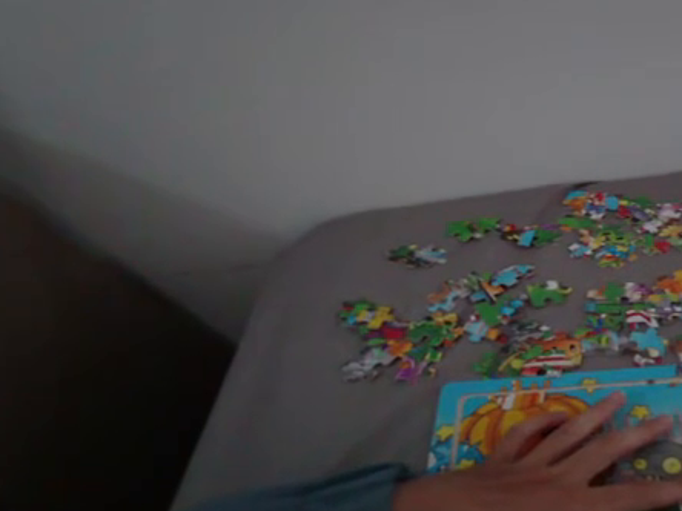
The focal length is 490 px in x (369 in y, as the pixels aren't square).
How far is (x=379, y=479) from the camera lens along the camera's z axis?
0.228 metres

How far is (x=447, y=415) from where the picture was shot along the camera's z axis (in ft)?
1.071

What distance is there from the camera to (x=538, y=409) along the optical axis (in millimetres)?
302

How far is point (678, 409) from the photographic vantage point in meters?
0.257

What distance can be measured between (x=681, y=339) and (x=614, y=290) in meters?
0.075

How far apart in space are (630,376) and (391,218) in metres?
0.308

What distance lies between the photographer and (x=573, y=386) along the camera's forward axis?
305 mm

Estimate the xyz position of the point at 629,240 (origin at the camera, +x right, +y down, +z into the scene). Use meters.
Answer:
(0.238, -0.018, 0.387)

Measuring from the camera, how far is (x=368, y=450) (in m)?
0.328

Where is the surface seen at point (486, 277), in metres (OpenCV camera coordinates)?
(0.110, 0.026, 0.407)

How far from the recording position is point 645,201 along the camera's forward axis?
41.6 cm

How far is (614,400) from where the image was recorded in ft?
0.866

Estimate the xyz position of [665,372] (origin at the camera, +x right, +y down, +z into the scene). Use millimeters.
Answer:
(200, 108, 279)

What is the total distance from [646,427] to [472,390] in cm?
12.1

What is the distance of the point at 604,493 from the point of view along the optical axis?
0.215 m
